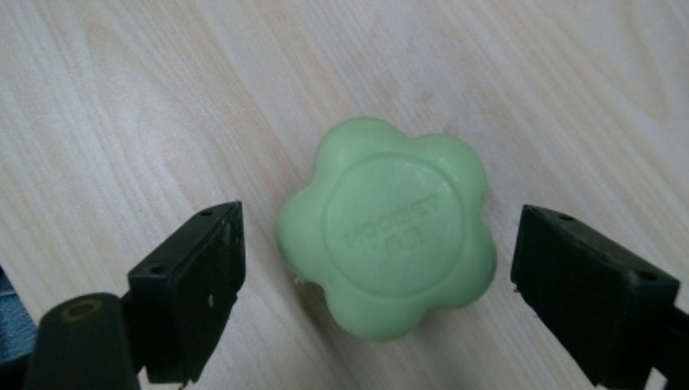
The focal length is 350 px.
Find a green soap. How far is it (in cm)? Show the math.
Pixel: (384, 234)
Edges: (291, 267), (485, 175)
Apparent size = √((485 − 291)² + (267 − 175)²) = 215 px
Physical size ≈ 6.1 cm
Depth = focal length × physical size ÷ apparent size = 350 × 6.1 ÷ 215 = 9.9 cm
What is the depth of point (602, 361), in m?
0.07
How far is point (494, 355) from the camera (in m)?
0.13
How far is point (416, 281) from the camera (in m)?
0.10
